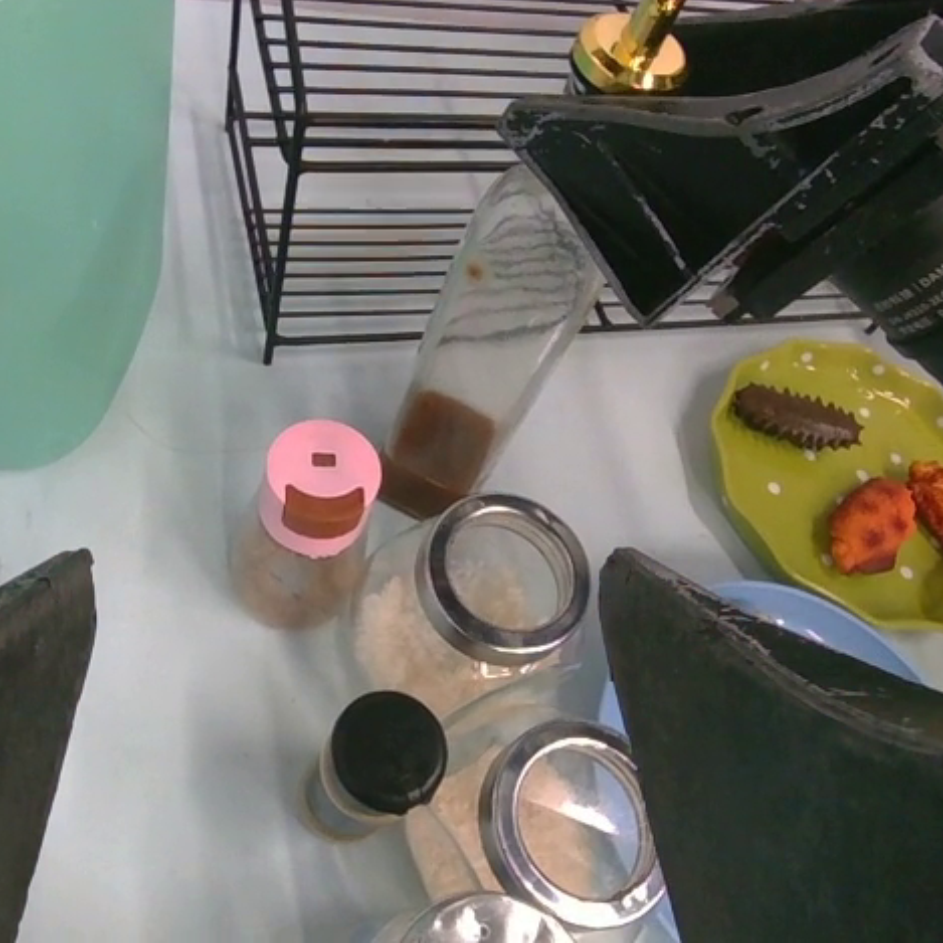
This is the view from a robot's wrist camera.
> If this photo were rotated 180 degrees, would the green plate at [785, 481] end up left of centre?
Yes
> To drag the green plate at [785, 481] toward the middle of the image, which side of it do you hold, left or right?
Left
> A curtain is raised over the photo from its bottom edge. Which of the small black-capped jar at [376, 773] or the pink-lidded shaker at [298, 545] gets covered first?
The small black-capped jar
